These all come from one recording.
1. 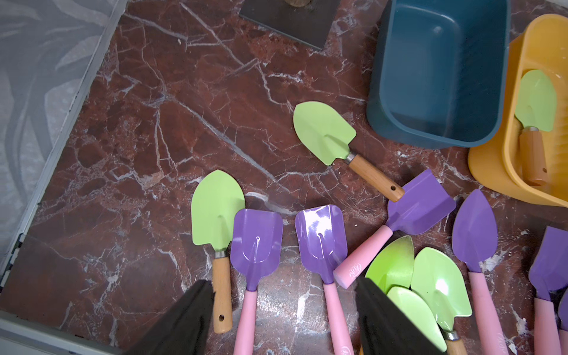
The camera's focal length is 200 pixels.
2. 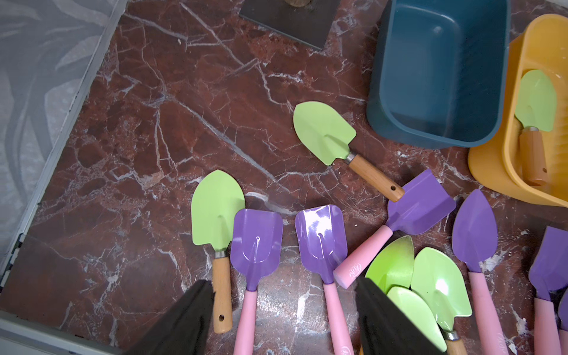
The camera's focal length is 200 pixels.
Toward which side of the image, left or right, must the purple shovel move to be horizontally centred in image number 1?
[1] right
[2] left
[2] left
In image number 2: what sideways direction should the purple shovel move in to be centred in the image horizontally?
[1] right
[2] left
[2] left
